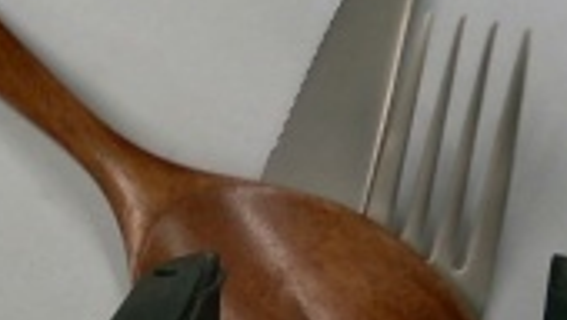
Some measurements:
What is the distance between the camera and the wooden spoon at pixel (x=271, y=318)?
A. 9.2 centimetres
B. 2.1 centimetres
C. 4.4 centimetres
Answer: A
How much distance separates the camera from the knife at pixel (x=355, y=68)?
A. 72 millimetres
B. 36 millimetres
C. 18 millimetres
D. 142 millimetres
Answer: D
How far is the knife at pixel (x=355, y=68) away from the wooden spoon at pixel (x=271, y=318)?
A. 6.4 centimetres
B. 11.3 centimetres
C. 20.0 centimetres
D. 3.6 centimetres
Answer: A
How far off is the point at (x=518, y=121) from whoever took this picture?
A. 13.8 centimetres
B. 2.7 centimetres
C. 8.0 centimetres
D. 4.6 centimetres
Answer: A
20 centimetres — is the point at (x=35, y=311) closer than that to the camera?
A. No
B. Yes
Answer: B
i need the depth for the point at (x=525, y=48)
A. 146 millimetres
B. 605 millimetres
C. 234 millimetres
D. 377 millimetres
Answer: A
